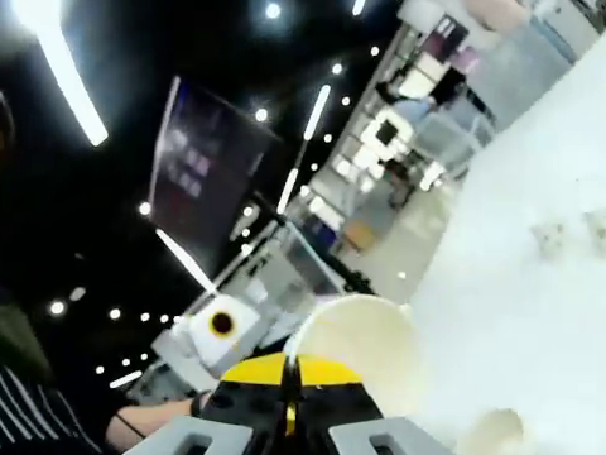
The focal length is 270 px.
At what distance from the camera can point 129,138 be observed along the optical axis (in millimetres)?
2104

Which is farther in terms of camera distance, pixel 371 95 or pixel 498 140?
pixel 371 95

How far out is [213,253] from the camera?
85.3cm

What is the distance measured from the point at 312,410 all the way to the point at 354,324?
68mm

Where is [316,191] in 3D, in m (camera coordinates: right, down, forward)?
(0.296, -0.793, 5.887)

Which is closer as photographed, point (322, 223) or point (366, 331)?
point (366, 331)

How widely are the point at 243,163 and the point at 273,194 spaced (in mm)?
5269

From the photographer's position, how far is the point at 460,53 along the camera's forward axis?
83.67 inches

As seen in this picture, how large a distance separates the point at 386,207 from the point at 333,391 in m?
5.314

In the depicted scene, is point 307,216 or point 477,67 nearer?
point 477,67

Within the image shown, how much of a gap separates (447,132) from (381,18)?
11.935 feet

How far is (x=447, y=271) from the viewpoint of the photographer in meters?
0.622

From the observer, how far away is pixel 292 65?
3.249 m

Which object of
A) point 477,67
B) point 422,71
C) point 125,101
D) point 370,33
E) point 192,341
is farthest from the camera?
point 422,71

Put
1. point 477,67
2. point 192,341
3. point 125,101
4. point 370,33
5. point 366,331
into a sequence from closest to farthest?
1. point 366,331
2. point 192,341
3. point 477,67
4. point 125,101
5. point 370,33

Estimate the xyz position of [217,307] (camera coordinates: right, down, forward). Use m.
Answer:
(-0.080, 0.075, 0.235)

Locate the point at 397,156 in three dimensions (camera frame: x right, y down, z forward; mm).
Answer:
(1935, -1467, 5147)

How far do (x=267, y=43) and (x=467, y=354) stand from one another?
3.369m

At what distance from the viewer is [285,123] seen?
4.264 meters

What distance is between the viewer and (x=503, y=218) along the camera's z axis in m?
0.521

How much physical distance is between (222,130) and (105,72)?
188.6 centimetres

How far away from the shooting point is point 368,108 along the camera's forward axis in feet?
17.461

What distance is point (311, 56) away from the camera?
3379 millimetres
